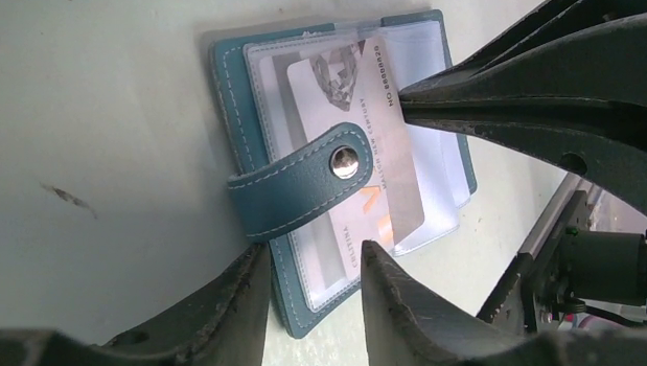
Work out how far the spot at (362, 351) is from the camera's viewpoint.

Approx. 196 mm.

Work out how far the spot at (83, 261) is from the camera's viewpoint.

Approx. 110 mm.

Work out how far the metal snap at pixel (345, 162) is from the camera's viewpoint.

Approx. 137 mm.

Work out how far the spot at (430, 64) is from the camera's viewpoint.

Approx. 217 mm.

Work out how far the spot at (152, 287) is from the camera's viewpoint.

Approx. 124 mm.

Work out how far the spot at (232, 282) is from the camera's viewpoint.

Approx. 103 mm.

